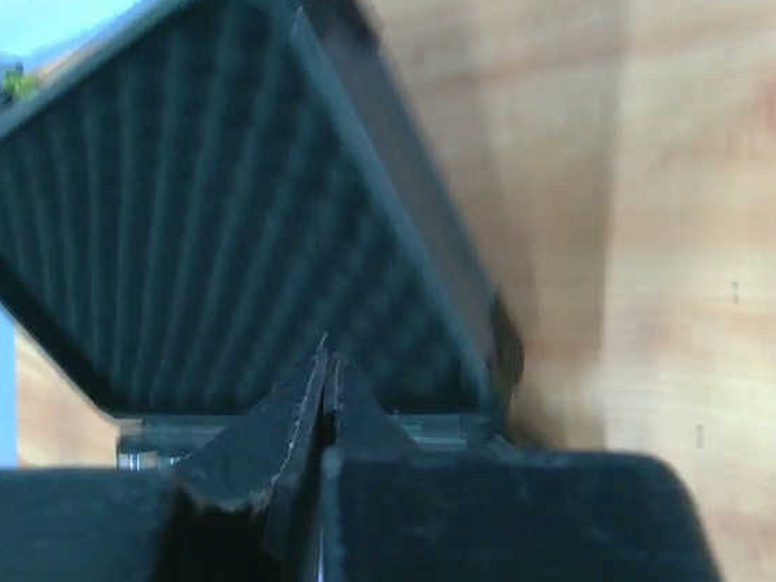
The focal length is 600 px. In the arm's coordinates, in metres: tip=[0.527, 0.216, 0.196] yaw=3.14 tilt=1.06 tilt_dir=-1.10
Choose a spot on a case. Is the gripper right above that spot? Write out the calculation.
Case: pixel (192, 210)
Spot straight below the gripper: (578, 329)
Gap right in the picture ≈ -0.140 m
Gap up in the picture ≈ 0.059 m
Picture right, in the arm's axes = (cos(yaw), sin(yaw)) = (cos(3.14), sin(3.14)) = (-1.000, 0.002)
Picture up, in the arm's axes = (-sin(yaw), cos(yaw)) = (-0.002, -1.000)
Move = gap right × picture right + gap up × picture up = -0.140 × (-1.000, 0.002) + 0.059 × (-0.002, -1.000) = (0.140, -0.059) m
New position = tip + move = (0.527, 0.216) + (0.140, -0.059) = (0.667, 0.157) m
Length of the move = √(0.140² + (-0.059)²) = 0.152 m
Lined up (within 0.02 m)? 0.152 ≥ 0.02, so no
